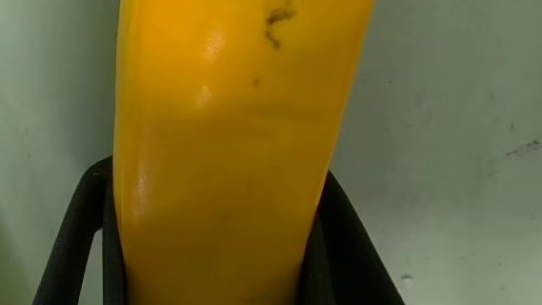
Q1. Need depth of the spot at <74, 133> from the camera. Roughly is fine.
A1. about 12 cm

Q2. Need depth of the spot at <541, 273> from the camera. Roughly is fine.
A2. about 14 cm

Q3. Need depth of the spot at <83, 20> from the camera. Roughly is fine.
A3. about 11 cm

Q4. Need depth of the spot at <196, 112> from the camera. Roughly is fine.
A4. about 8 cm

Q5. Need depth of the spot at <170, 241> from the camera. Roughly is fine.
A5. about 9 cm

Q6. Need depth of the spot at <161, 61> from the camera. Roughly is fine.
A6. about 8 cm

